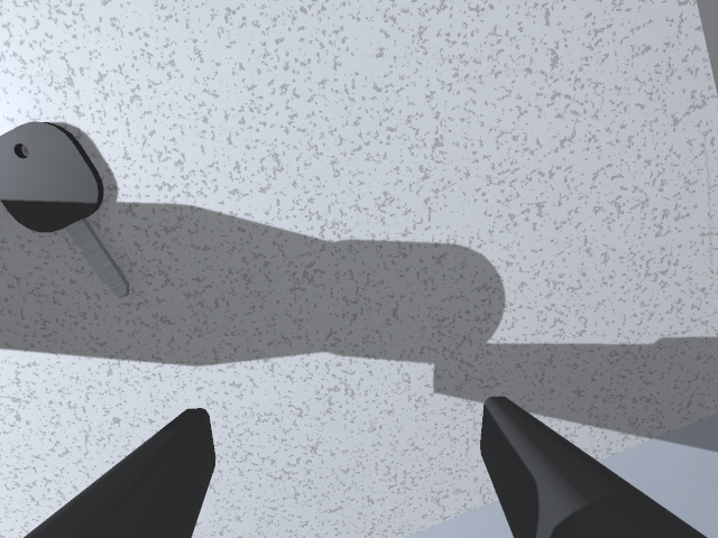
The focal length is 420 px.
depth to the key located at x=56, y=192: 120 millimeters.
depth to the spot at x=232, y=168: 121 millimeters.
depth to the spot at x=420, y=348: 141 millimeters.
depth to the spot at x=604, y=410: 150 millimeters.
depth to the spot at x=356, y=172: 122 millimeters.
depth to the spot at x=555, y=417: 150 millimeters.
